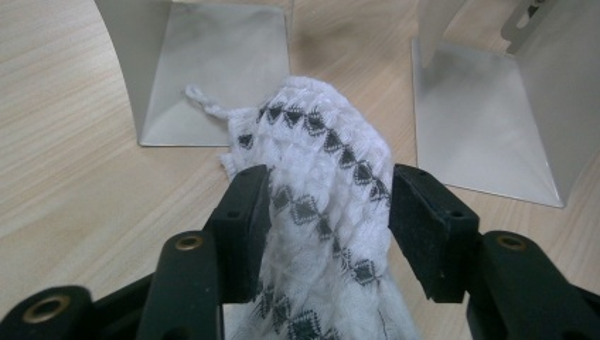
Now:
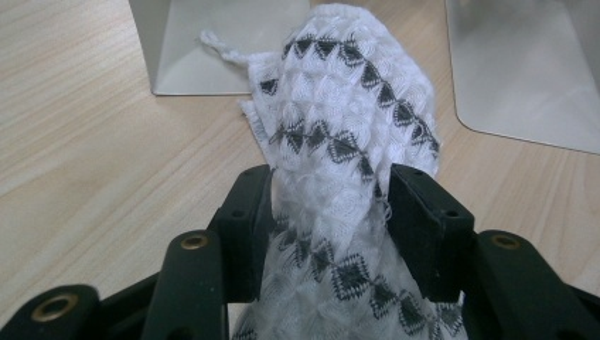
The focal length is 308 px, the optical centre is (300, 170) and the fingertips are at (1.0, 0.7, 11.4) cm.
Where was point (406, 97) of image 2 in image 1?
[366, 158]
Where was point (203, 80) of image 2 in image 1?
[186, 131]
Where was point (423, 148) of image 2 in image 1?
[380, 204]
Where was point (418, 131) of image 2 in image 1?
[375, 190]
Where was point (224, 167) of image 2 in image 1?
[202, 217]
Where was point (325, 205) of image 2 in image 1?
[286, 263]
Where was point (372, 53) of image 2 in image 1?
[335, 121]
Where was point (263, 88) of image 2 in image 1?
[241, 142]
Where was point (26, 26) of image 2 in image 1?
[22, 77]
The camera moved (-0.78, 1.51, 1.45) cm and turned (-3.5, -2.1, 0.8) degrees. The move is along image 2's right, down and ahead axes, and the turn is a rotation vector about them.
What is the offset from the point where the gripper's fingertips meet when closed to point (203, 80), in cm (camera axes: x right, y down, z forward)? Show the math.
In image 1: (186, 131)
Lens distortion: small
Without the rotation = (186, 131) rotated by (3.5, 2.1, -0.8) degrees = (197, 114)
Disparity in y = 114 − 80 = 34 px
Pixels from centre = 114 − 170 = -56 px
Depth = (focal length × move down − pixels from centre × move ahead) ÷ disparity = (308 × 1.51 − (-56) × 1.45) ÷ 34 = (465.08 − (-81.2)) ÷ 34 = 546.28 ÷ 34 = 16.1 cm
Right of the camera = (x − centre x) × depth ÷ focal length = (203 − 300) × 16.1 ÷ 308 = -5.1 cm
Down from the camera = (y − centre y) × depth ÷ focal length = (80 − 170) × 16.1 ÷ 308 = -4.7 cm
Offset = (right, down, depth) − fingertips = (-5.1, -4.7, 16.1) − (1.0, 0.7, 11.4) = (-6.1, -5.4, 4.7) cm
Between the fingers? no
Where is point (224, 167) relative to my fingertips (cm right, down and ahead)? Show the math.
In image 1: (202, 217)
Lens distortion: small
Without the rotation = (202, 217) rotated by (3.5, 2.1, -0.8) degrees = (215, 199)
Disparity in y = 199 − 167 = 32 px
Pixels from centre = 199 − 170 = 29 px
Depth = (focal length × move down − pixels from centre × move ahead) ÷ disparity = (308 × 1.51 − 29 × 1.45) ÷ 32 = (465.08 − 42.05) ÷ 32 = 423.03 ÷ 32 = 13.2 cm
Right of the camera = (x − centre x) × depth ÷ focal length = (224 − 300) × 13.2 ÷ 308 = -3.3 cm
Down from the camera = (y − centre y) × depth ÷ focal length = (167 − 170) × 13.2 ÷ 308 = -0.1 cm
Offset = (right, down, depth) − fingertips = (-3.3, -0.1, 13.2) − (1.0, 0.7, 11.4) = (-4.3, -0.8, 1.8) cm
Between the fingers? no
